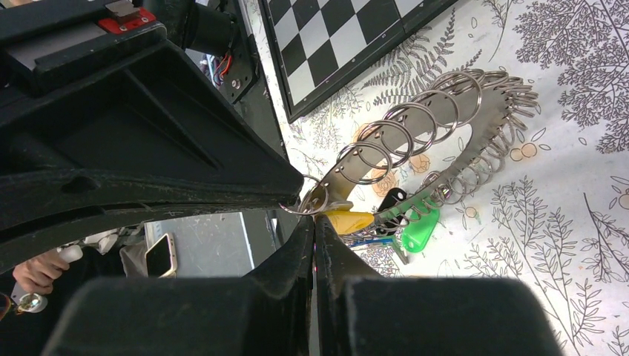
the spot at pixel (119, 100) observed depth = 118 millimetres
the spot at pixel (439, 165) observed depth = 260 millimetres
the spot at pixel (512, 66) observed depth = 222 millimetres
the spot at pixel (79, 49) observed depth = 100 millimetres
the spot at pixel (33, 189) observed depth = 87 millimetres
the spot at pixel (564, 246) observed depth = 202 millimetres
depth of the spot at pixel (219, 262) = 519 millimetres
